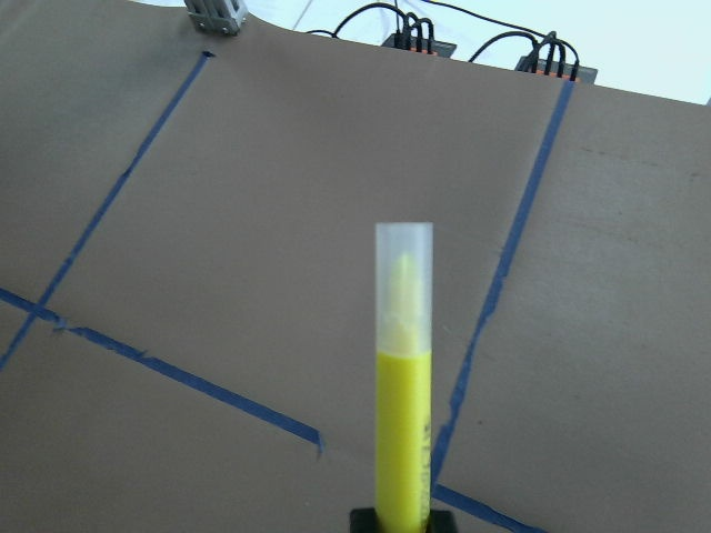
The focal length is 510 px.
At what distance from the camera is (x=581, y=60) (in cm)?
64.0

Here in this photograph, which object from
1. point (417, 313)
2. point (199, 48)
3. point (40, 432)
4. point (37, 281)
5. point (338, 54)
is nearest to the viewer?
point (417, 313)

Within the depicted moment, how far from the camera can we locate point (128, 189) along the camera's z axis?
55.5 cm

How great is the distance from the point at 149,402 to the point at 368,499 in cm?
20.5

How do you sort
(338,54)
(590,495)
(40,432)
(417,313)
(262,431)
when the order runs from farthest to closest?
1. (338,54)
2. (40,432)
3. (262,431)
4. (590,495)
5. (417,313)

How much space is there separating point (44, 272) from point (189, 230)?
0.158 metres

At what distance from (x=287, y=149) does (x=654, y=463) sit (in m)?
0.424

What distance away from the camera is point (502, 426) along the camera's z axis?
0.385 metres

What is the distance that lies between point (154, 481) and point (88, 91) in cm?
48.2

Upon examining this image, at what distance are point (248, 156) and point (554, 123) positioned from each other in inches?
12.22

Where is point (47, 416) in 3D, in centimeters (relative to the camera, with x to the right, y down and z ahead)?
(-27.5, 13.5, 45.5)

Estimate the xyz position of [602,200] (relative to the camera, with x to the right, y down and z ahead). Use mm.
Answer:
(215, -56, 450)

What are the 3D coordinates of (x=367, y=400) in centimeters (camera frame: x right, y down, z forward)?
(0.8, 10.9, 41.1)

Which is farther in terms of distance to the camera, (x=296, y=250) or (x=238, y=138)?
(x=238, y=138)

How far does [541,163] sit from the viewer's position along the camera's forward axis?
47.7 cm

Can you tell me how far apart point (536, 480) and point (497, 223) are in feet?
0.696

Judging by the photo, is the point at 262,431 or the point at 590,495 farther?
the point at 262,431

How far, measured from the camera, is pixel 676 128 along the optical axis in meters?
0.468

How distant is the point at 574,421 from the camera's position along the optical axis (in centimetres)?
37.8

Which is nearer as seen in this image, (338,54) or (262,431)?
(262,431)

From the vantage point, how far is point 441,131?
0.514 meters

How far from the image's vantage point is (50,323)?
0.497 m

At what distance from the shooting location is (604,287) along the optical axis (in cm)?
41.7
